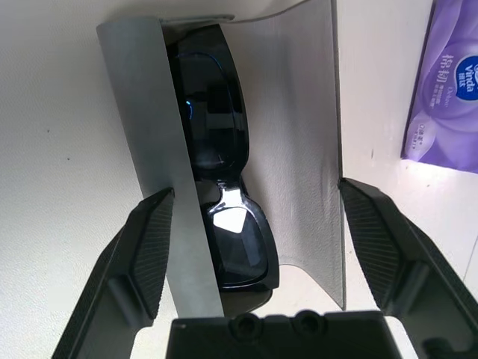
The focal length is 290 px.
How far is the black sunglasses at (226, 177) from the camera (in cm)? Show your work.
Actual span ≈ 12.7 cm
Edges: (195, 30), (251, 289)
Apparent span = sqrt((251 - 195)^2 + (289 - 30)^2) = 265 px
Distance = focal length * actual span / apparent span = 290 * 12.7 / 265 = 13.9 cm
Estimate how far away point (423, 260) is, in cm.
7.5
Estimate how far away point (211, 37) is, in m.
0.116
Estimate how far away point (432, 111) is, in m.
0.207
